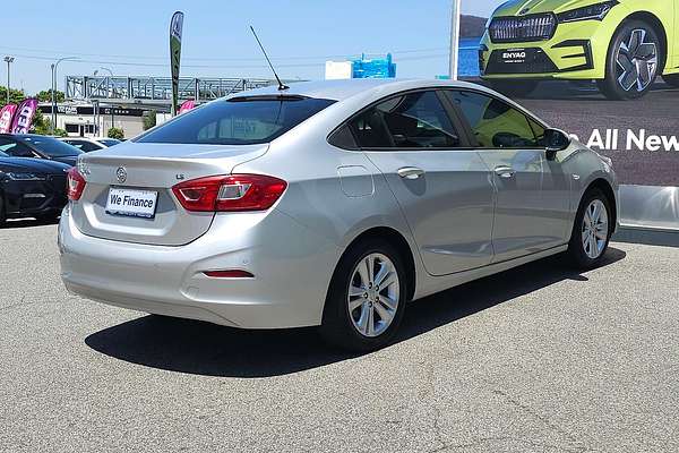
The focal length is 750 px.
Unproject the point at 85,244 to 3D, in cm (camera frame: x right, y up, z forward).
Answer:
(-138, -10, 408)

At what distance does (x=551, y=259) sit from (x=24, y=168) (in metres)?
7.02

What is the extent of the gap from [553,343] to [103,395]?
8.47ft

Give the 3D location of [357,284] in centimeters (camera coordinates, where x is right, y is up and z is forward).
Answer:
(10, -32, 418)

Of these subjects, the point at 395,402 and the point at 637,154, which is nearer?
the point at 395,402

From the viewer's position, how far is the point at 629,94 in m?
8.63

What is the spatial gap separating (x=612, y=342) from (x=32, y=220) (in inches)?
366

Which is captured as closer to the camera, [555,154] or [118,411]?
[118,411]

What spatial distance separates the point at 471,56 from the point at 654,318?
5.68 meters

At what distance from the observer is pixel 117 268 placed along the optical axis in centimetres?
390

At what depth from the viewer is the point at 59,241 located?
4.34 m

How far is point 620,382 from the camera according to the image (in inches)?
152

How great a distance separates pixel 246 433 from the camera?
126 inches

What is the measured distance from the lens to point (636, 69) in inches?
341

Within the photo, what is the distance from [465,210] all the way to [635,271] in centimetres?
270

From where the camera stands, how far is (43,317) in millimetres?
5094

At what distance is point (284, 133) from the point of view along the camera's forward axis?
405cm

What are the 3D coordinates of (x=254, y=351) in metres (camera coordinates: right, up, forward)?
(-0.50, -0.73, 4.36)

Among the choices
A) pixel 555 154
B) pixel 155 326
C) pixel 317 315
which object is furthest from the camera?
pixel 555 154

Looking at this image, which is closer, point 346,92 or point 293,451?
point 293,451

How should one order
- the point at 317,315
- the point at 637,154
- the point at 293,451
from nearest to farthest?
1. the point at 293,451
2. the point at 317,315
3. the point at 637,154

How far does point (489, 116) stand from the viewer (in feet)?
17.9

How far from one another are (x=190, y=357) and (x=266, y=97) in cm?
165
